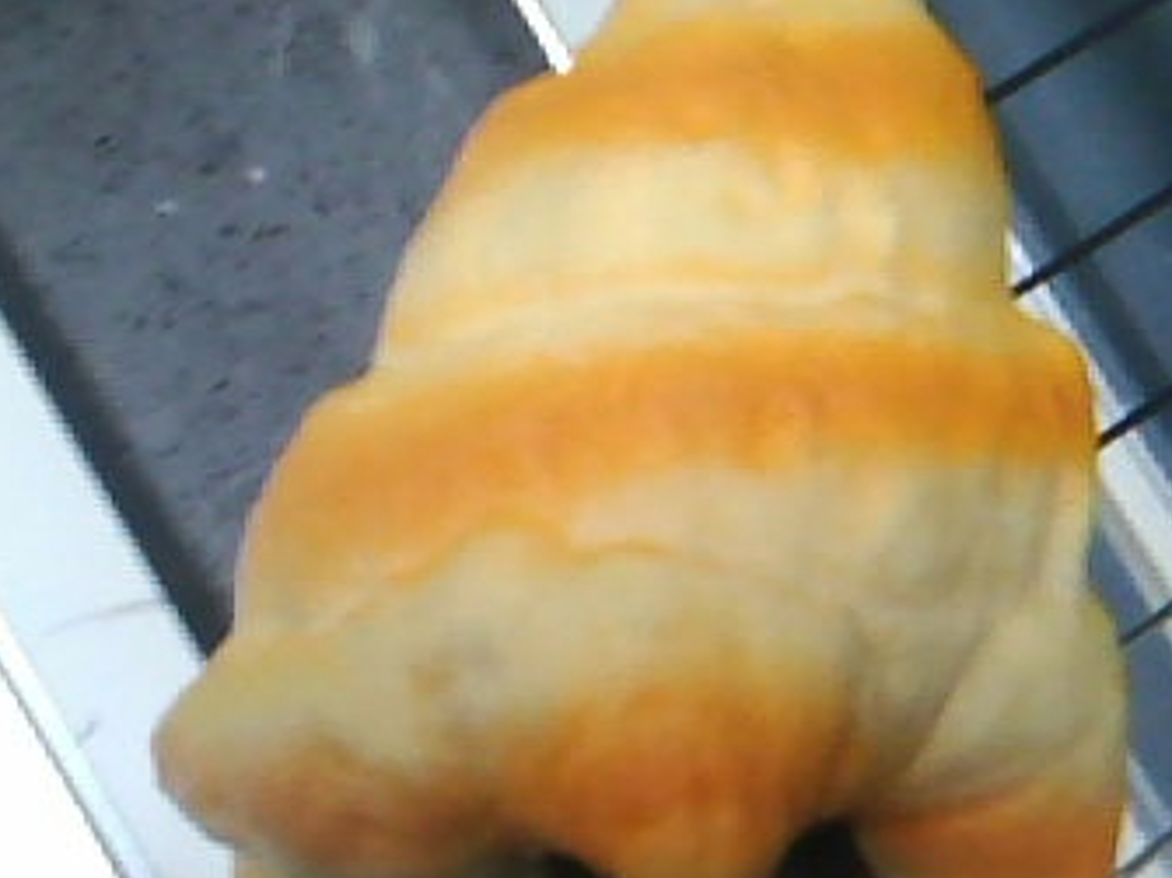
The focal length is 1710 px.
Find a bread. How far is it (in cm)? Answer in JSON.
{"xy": [676, 557], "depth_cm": 10.2}
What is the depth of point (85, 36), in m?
0.269
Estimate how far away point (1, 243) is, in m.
0.259
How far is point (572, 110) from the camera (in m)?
0.118
